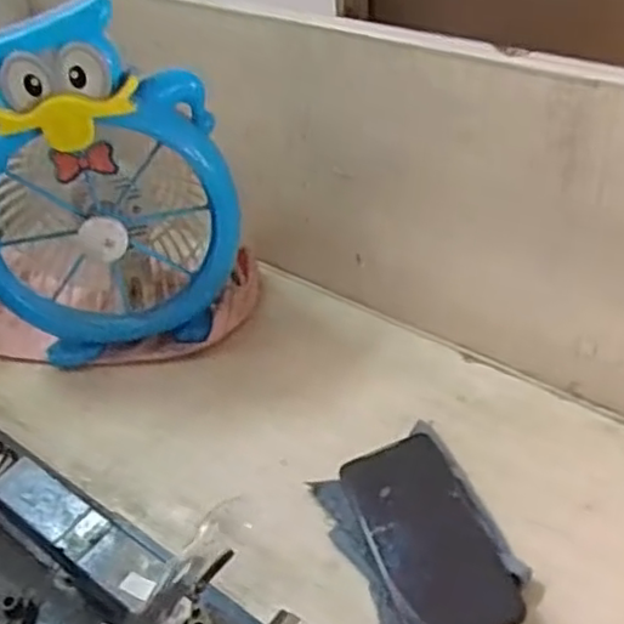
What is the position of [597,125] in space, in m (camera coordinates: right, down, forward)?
(0.183, -0.119, 0.507)

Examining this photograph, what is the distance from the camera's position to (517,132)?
55.1 centimetres

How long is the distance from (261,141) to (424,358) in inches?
9.67

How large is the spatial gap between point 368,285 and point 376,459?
0.623 feet

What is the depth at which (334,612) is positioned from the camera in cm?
56.0

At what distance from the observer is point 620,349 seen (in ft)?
1.98

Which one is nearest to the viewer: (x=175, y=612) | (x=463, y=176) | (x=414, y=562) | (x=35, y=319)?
(x=175, y=612)

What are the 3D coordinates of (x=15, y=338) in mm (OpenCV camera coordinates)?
(-306, 27, 793)

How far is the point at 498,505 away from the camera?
1.910 ft

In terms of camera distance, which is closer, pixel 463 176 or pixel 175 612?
pixel 175 612

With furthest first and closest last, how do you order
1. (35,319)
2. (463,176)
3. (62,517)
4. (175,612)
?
(35,319) > (463,176) > (62,517) > (175,612)

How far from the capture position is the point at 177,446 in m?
0.63

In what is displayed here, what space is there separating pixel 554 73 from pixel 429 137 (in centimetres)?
12.2

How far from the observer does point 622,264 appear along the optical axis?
1.828 feet

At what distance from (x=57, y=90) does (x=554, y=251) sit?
38.6cm

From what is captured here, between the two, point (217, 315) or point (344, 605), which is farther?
point (217, 315)

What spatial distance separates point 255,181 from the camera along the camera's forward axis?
741 millimetres

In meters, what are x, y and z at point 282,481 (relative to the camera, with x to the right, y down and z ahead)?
(-0.024, 0.135, 0.614)

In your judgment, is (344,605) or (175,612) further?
(344,605)

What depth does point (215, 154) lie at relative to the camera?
64.8cm

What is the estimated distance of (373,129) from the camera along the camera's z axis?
2.072ft

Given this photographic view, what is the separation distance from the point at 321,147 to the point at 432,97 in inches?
5.12

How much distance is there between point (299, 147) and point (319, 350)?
7.20 inches
